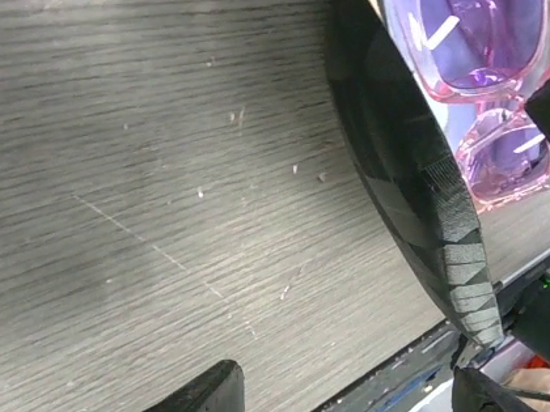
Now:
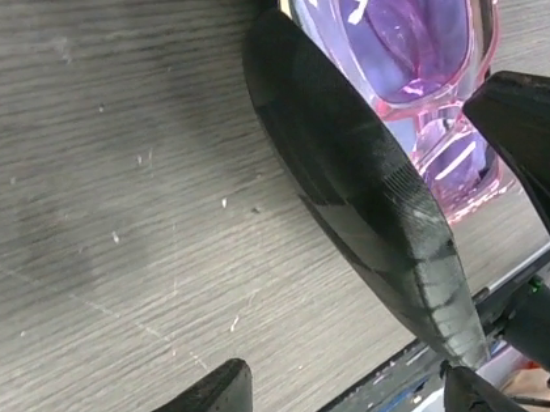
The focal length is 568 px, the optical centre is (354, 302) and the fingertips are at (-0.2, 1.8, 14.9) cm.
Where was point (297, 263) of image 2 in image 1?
[347, 237]
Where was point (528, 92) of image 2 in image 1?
out of view
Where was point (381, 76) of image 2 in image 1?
[452, 54]
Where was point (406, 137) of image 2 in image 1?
[464, 121]
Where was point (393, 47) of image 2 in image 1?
[468, 32]
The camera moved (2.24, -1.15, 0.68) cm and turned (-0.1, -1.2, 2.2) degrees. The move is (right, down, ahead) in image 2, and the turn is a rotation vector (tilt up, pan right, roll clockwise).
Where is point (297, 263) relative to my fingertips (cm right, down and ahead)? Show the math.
In image 1: (347, 237)
Lens distortion: small
Corrected for the turn = (347, 237) rotated by (0.1, 1.2, -2.2) degrees = (356, 236)
Parallax in x = 356 − 297 = 59 px
Pixels from centre = 356 − 354 = 2 px
Depth = (focal length × move right − pixels from centre × move ahead) / parallax = (568 × 2.24 − 2 × 0.68) / 59 = (1272.32 − 1.36) / 59 = 1270.96 / 59 = 21.5 cm
Right of the camera = (x − centre x) × depth / focal length = (297 − 354) × 21.5 / 568 = -2.2 cm
Down from the camera = (y − centre y) × depth / focal length = (263 − 302) × 21.5 / 568 = -1.5 cm
From the fingertips = (right, down, depth) − fingertips = (-2.2, -1.5, 21.5) − (-0.2, 1.8, 14.9) = (-2.0, -3.3, 6.6) cm
Between the fingers? no
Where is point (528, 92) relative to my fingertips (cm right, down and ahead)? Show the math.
In image 1: out of view, so can't triangulate
Estimated depth ≈ 15.7 cm
Right of the camera = (x − centre x) × depth / focal length = (528 − 354) × 15.7 / 568 = 4.8 cm
Down from the camera = (y − centre y) × depth / focal length = (92 − 302) × 15.7 / 568 = -5.8 cm
From the fingertips = (right, down, depth) − fingertips = (4.8, -5.8, 15.7) − (-0.2, 1.8, 14.9) = (5.0, -7.6, 0.8) cm
Between the fingers? no
